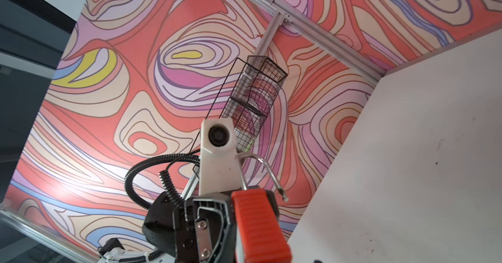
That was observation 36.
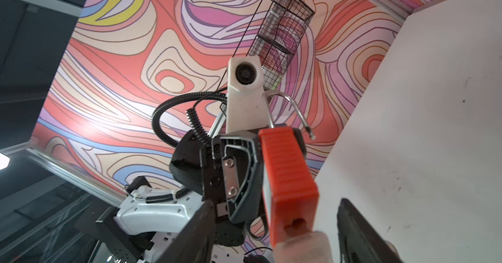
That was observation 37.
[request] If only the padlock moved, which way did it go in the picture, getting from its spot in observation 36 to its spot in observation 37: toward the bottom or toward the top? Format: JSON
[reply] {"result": "toward the top"}
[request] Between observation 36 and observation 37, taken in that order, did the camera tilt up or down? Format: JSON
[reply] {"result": "down"}
